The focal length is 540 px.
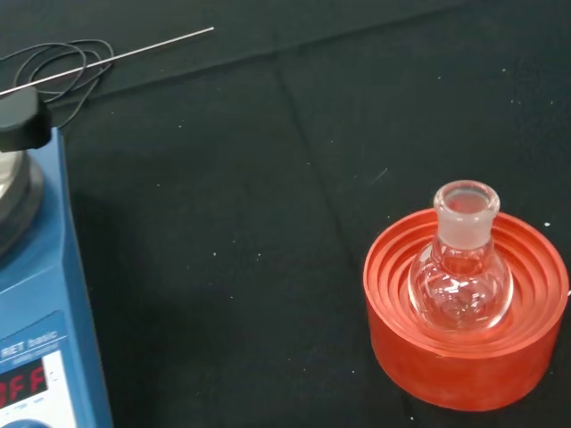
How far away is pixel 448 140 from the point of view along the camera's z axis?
16.05 inches

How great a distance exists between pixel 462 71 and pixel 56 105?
376mm

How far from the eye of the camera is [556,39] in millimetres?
474

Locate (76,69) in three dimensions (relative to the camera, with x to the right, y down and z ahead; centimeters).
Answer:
(-22.0, -15.1, 57.1)

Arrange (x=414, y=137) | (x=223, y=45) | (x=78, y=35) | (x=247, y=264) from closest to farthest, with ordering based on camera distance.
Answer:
1. (x=247, y=264)
2. (x=414, y=137)
3. (x=223, y=45)
4. (x=78, y=35)

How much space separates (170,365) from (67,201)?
0.410 ft

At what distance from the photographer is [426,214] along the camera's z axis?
0.971 feet

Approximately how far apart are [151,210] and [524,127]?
282 mm

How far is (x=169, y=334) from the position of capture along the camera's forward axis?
328mm

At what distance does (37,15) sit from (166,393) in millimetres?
572

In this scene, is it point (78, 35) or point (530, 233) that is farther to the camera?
point (78, 35)

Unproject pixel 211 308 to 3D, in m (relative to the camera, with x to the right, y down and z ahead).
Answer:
(-0.047, 0.058, 0.336)

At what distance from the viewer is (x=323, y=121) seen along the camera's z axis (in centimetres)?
44.7

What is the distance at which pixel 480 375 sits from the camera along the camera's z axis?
0.242 metres

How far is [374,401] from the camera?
0.915 feet

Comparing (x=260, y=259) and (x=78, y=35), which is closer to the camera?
(x=260, y=259)

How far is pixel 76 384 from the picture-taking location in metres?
0.260
